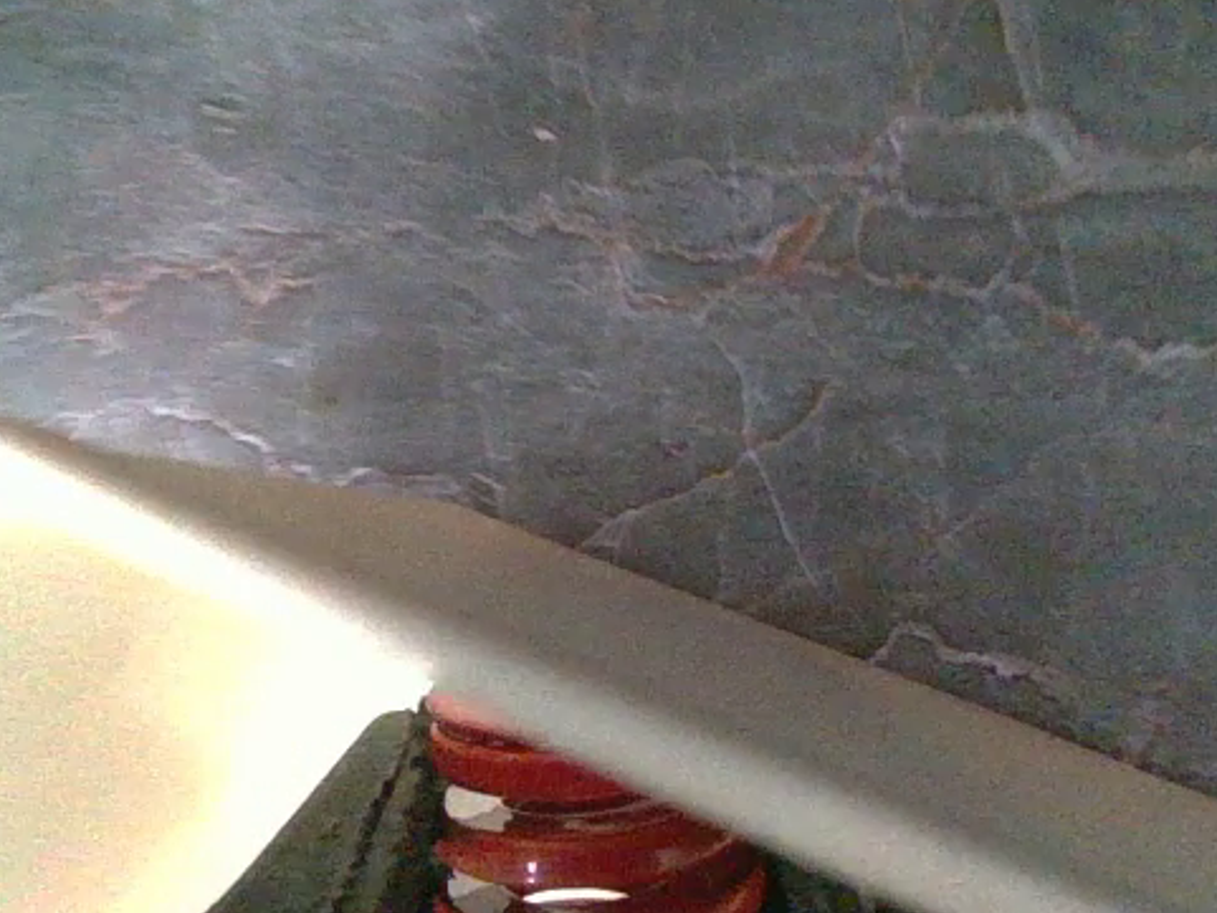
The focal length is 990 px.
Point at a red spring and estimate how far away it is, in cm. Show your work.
Location: (593, 904)
Edges: (438, 859), (757, 859)
Span in the image = 757 - 438 = 319 px
True span: about 2.6 cm
Distance = focal length * true span / span in the image = 990 * 2.6 / 319 = 8.1 cm
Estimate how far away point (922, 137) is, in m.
0.11
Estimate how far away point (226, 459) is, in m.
0.13
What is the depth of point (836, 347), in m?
0.11
